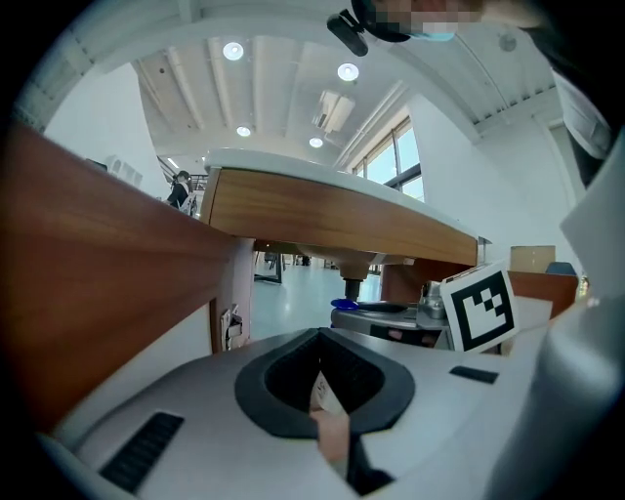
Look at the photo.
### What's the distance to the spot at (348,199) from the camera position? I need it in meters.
around 0.165 m

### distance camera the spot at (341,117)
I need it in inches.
around 149.6 in

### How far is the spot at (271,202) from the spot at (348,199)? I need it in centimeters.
around 8.6 cm

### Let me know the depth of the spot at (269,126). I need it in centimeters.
around 512.6 cm

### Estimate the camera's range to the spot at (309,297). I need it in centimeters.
around 137.2 cm

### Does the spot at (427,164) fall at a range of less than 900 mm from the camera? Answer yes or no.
no

